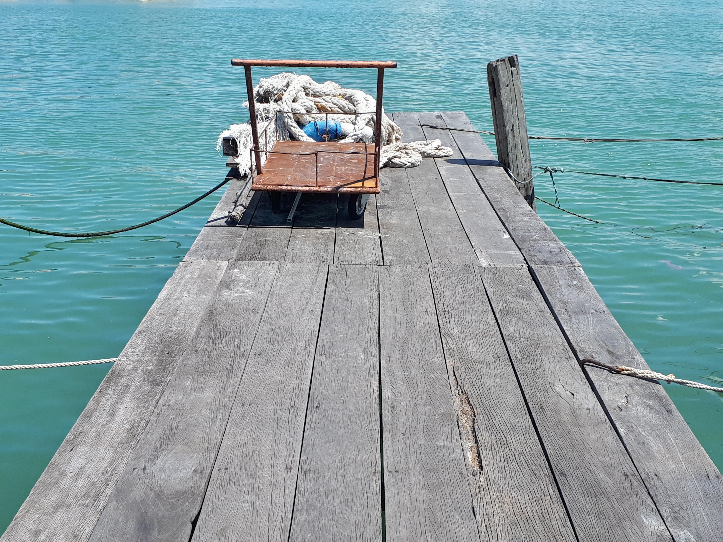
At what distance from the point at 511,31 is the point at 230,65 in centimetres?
1432

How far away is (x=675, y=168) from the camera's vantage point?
9.35m

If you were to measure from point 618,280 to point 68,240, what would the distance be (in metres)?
5.69

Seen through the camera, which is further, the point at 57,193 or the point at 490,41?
the point at 490,41

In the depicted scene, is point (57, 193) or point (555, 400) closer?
point (555, 400)

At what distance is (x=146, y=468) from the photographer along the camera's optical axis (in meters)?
2.23

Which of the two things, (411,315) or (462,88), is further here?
(462,88)

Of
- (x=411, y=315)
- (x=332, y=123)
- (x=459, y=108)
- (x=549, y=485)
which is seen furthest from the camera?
(x=459, y=108)

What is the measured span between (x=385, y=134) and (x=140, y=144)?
19.5ft

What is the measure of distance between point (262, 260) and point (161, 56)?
1941 centimetres

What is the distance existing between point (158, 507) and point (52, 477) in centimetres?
44

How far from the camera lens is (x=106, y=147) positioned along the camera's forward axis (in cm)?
1029

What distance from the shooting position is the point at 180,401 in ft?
8.42

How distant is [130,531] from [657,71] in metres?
19.1

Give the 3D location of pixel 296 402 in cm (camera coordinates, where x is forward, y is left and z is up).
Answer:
(257, 28, -56)

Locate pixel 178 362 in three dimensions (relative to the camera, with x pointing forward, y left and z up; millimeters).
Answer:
(2822, 861, -432)

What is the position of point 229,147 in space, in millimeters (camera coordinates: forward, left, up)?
(5227, 1150, 1078)

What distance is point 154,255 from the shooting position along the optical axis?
6172 mm

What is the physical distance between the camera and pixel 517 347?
2982 millimetres

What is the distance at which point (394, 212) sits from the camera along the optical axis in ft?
15.7

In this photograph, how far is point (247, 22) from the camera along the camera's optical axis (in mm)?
33688

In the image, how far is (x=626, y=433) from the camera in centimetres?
241

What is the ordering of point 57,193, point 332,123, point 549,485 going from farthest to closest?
point 57,193, point 332,123, point 549,485
